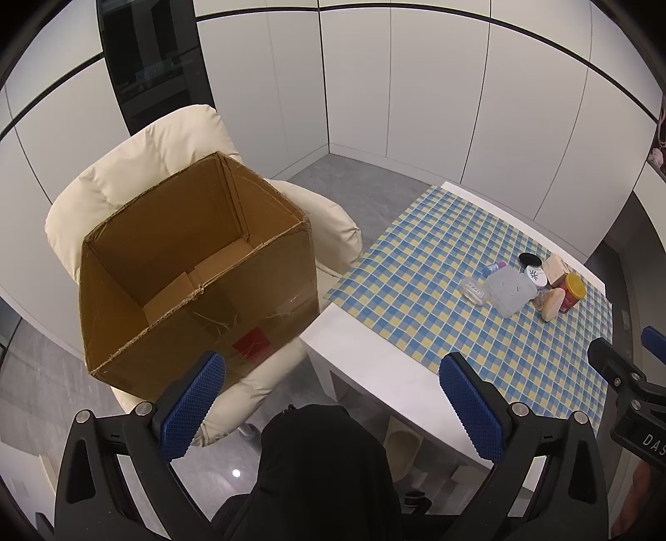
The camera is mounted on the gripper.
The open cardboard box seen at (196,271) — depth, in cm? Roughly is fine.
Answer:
49 cm
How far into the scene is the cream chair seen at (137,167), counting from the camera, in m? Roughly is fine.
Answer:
0.41 m
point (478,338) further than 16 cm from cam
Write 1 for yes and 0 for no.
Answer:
1
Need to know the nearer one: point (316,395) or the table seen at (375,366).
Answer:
the table seen at (375,366)
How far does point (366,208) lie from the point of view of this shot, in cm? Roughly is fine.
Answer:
124 cm
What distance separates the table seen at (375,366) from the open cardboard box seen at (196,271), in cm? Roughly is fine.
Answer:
41 cm
